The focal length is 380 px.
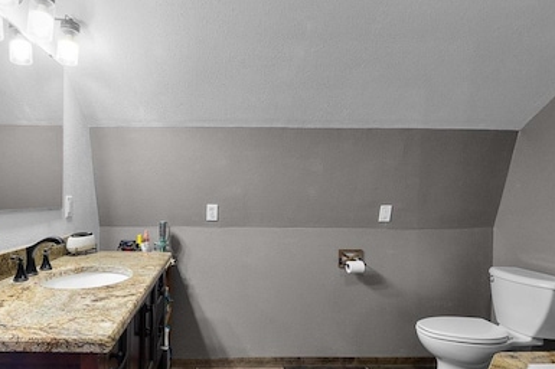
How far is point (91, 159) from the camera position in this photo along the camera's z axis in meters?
2.17

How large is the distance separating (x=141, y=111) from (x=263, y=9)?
86cm

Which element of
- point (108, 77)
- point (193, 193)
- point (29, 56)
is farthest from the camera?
point (193, 193)

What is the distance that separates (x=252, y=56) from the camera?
1.88 meters

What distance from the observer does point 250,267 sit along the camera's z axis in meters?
2.46

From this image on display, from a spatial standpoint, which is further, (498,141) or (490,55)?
(498,141)

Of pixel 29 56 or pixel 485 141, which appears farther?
pixel 485 141

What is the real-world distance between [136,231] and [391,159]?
1670mm

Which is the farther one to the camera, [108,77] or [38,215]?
[108,77]

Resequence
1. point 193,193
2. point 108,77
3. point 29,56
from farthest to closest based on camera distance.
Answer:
point 193,193
point 108,77
point 29,56

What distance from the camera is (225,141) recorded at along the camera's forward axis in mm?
2286

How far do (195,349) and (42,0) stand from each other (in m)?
2.09

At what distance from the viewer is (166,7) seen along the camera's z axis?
63.8 inches

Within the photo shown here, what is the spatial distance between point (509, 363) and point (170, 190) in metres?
1.80

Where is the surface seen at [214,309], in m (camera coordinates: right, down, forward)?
(-0.43, 0.82, 2.41)

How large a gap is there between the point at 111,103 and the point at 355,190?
5.16ft

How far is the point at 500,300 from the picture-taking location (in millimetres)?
2364

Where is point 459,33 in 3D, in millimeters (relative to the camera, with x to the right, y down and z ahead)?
(799, -681, 1945)

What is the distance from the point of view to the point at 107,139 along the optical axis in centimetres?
216

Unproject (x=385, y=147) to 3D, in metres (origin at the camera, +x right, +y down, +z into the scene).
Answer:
(0.62, -0.21, 2.45)

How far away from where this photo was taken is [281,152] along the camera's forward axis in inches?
93.3

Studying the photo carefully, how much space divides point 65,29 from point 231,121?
0.98 m

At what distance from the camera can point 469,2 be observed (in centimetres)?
182
